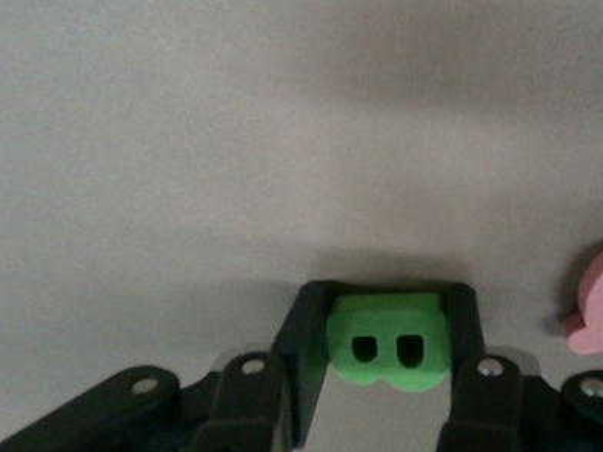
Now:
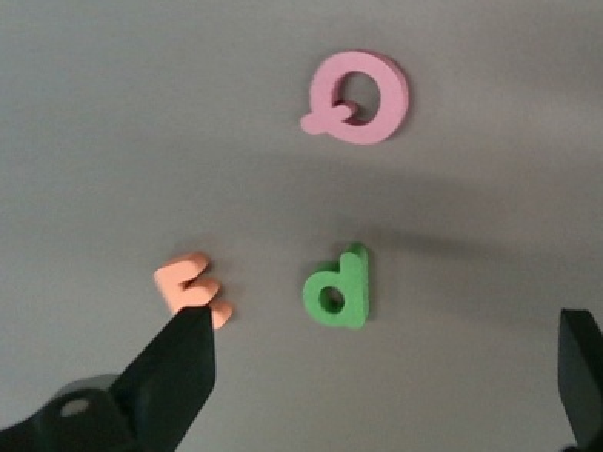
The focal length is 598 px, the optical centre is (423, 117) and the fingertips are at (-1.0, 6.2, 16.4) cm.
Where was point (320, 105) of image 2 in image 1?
[600, 318]
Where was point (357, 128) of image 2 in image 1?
out of view
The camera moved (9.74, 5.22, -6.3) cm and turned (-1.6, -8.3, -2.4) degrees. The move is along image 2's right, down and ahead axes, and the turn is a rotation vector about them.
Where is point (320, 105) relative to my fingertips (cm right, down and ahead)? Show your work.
Same point in image 1: (600, 318)
Lens distortion: small
With the camera's turn undone = (600, 318) rotated by (1.6, 8.3, 2.4) degrees = (688, 319)
Shift in x = 688 - 320 = 368 px
Pixels from centre = 688 - 423 = 265 px
Depth = (focal length × move right - pixels from centre × move ahead) / shift = (598 × 9.74 - 265 × (-6.3)) / 368 = (5824.52 - (-1669.5)) / 368 = 7494.02 / 368 = 20.4 cm
Right of the camera = (x - centre x) × depth / focal length = (320 - 423) × 20.4 / 598 = -3.5 cm
Down from the camera = (y - centre y) × depth / focal length = (105 - 117) × 20.4 / 598 = -0.4 cm
From the fingertips = (right, down, depth) - fingertips = (-3.5, -0.4, 20.4) - (-1.0, 6.2, 16.4) = (-2.5, -6.6, 4.0) cm
Between the fingers? no
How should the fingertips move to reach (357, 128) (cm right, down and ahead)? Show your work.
Same point in image 1: out of view, so can't triangulate
Estimated depth ≈ 20.3 cm
Right of the camera = (x - centre x) × depth / focal length = (357 - 423) × 20.3 / 598 = -2.2 cm
Down from the camera = (y - centre y) × depth / focal length = (128 - 117) × 20.3 / 598 = 0.4 cm
From the fingertips = (right, down, depth) - fingertips = (-2.2, 0.4, 20.3) - (-1.0, 6.2, 16.4) = (-1.2, -5.8, 3.9) cm
Between the fingers? no
